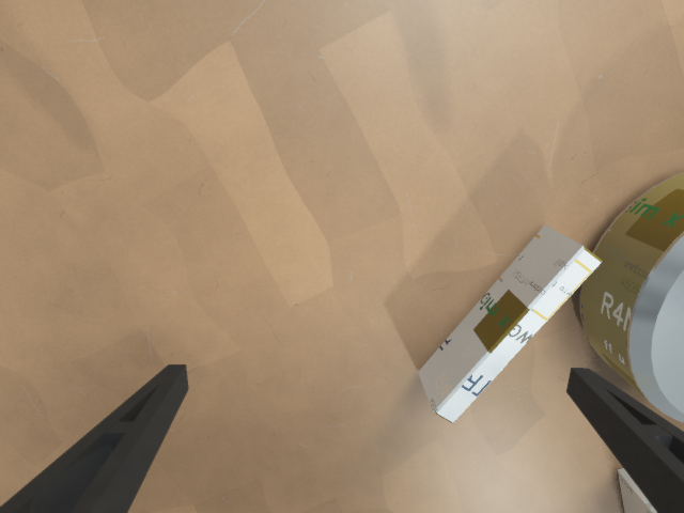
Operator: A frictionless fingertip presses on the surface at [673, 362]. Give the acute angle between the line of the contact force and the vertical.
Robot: 0 degrees
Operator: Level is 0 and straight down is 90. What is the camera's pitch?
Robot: 70 degrees
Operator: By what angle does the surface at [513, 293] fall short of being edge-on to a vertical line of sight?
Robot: 0 degrees
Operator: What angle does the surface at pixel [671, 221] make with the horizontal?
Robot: 90 degrees
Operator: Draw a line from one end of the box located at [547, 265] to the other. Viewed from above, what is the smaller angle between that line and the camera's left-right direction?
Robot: 55 degrees
